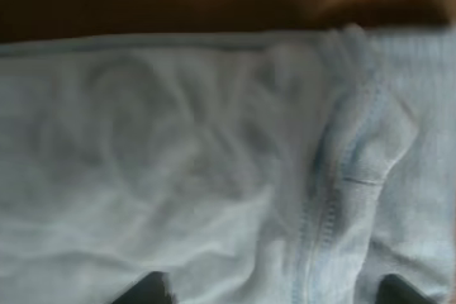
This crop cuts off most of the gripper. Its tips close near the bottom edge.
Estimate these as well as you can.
<question>How far is the cloth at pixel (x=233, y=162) displaced vertically from the end effector's aim, in the end effector frame?</question>
<answer>up by 10 millimeters</answer>
<question>What's the sideways correction so the jaws line up with the cloth?</question>
<answer>left by 12 millimeters</answer>
<question>How far forward until the jaws are level with the cloth?
(A) 46 millimeters
(B) 12 millimeters
(C) 23 millimeters</question>
<answer>A</answer>
